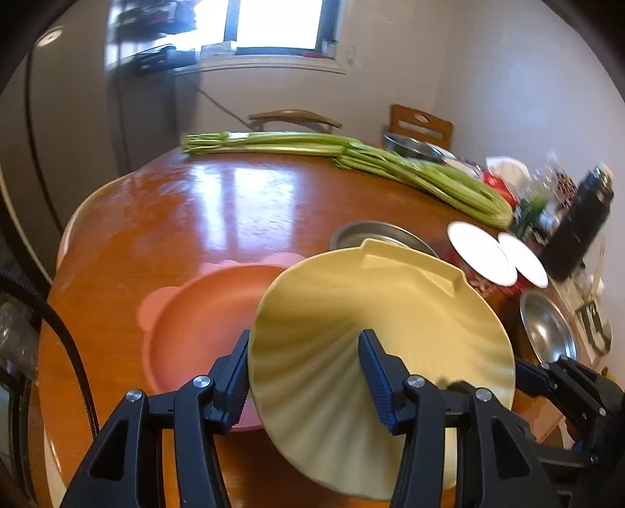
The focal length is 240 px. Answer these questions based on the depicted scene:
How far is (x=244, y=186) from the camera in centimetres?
36.7

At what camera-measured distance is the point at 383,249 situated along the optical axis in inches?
5.89

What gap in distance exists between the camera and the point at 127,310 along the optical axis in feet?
0.609

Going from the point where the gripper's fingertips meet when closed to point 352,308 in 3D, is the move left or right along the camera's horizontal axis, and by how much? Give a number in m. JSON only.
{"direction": "right", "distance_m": 0.026}

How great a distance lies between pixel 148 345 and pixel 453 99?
165.1cm

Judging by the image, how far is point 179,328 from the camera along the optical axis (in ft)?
0.568

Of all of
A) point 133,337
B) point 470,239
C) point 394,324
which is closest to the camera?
point 394,324

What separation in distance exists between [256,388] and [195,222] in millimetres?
265

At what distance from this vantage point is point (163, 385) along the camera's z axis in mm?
127

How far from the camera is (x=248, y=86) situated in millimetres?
966

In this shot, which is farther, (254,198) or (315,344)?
(254,198)

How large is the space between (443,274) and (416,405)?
108 millimetres

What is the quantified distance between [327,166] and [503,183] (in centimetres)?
43.8

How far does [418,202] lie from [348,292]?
357 millimetres

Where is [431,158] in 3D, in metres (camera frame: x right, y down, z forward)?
(0.295, -0.276, 0.479)

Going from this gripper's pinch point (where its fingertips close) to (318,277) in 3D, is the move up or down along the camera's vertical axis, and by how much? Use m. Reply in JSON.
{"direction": "up", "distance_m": 0.032}

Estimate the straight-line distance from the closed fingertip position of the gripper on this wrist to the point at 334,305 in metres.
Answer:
0.022

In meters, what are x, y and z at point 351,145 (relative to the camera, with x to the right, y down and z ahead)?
(0.092, -0.283, 0.474)

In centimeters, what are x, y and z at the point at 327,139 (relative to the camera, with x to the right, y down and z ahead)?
(3.8, -29.9, 48.0)

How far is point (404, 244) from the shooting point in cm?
29.7

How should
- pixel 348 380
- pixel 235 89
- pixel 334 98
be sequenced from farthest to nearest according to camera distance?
pixel 334 98
pixel 235 89
pixel 348 380

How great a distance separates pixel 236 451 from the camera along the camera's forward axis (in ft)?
0.417

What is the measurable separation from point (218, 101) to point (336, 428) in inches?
56.66

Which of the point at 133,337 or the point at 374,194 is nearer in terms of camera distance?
the point at 133,337

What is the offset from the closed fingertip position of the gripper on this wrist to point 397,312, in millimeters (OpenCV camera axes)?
(56, -9, 14)

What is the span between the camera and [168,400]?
2.65 inches

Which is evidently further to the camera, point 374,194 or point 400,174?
point 400,174
